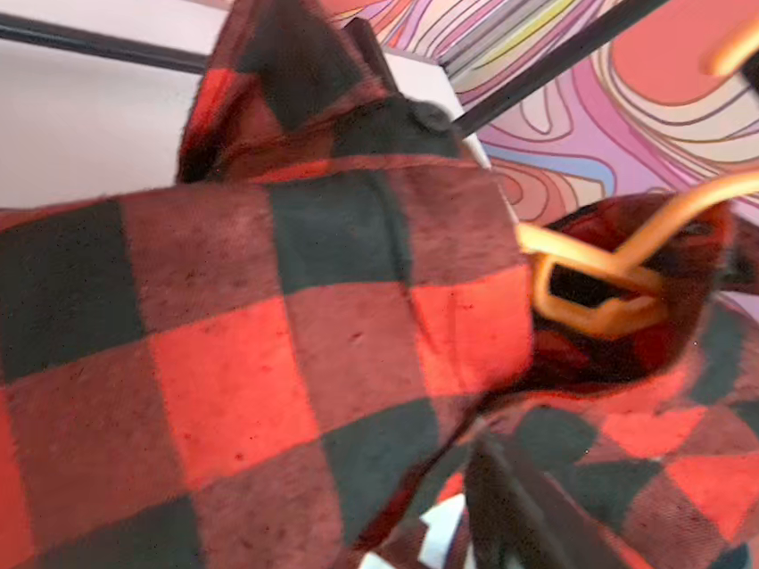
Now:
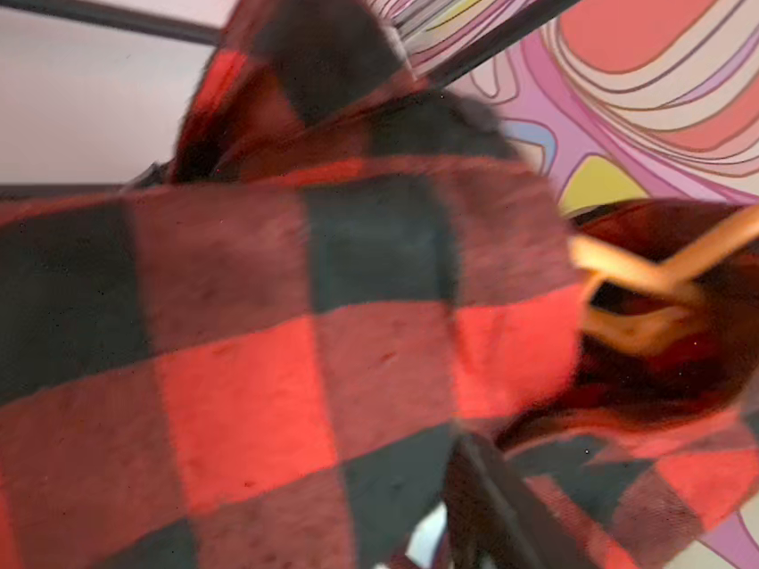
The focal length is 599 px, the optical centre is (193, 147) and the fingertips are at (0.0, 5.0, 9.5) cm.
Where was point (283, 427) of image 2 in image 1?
[266, 402]
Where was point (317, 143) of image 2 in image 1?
[293, 146]
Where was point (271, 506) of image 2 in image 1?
[262, 478]
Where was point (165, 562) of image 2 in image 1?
[167, 534]
